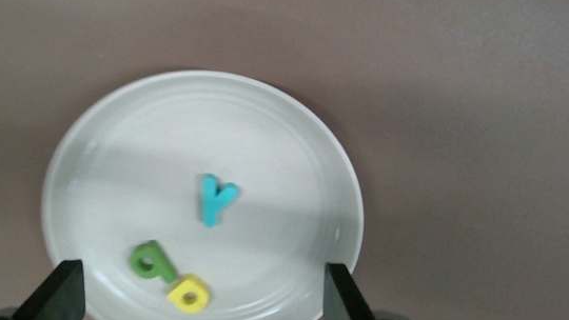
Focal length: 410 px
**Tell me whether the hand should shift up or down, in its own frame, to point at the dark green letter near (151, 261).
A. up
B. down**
B

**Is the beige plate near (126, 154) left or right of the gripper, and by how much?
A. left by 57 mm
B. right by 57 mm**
A

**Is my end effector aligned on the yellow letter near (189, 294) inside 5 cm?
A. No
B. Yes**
A

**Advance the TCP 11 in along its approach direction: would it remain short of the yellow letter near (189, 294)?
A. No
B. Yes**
A

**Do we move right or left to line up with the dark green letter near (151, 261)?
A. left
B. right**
A

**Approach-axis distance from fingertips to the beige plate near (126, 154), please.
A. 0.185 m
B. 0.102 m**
B

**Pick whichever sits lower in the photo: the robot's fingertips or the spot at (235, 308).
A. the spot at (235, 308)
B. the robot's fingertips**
A

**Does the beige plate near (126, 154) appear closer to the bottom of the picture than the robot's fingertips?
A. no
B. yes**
A

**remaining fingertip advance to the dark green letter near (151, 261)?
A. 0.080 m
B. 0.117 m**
B

